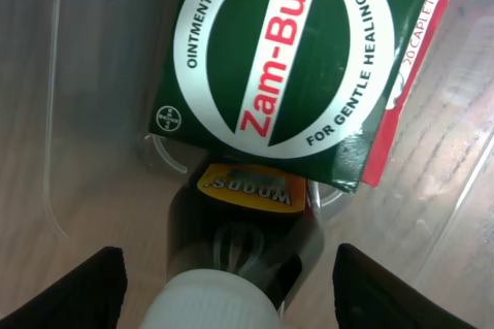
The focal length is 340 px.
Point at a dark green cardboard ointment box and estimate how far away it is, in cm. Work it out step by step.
Pixel: (295, 25)
Edge pixels: (179, 12), (395, 75)
Size in pixels = √((395 - 179)² + (75 - 12)²) = 225 px
Physical size ≈ 6.1 cm
Depth = focal length × physical size / size in pixels = 340 × 6.1 / 225 = 9.2 cm
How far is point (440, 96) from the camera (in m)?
0.141
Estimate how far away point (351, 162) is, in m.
0.096
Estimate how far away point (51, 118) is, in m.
0.187
